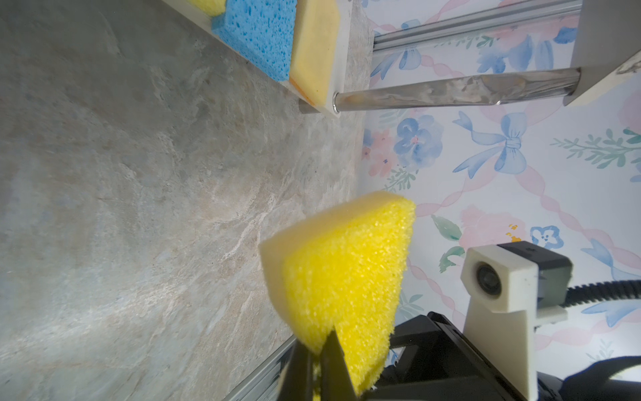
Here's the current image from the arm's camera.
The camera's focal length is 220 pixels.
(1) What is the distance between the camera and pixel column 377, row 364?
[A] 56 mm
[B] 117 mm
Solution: B
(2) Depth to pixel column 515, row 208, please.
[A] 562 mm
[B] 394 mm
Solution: A
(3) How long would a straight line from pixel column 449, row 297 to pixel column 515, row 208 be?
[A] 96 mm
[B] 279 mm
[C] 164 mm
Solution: B
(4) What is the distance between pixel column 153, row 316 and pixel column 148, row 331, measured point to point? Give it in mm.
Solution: 13 mm
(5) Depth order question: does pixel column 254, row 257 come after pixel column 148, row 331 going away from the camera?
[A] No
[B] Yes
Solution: B
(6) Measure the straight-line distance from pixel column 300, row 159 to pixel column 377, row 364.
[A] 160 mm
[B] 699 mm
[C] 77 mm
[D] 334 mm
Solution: D
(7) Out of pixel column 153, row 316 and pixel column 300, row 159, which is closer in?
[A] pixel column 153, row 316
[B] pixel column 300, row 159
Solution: A
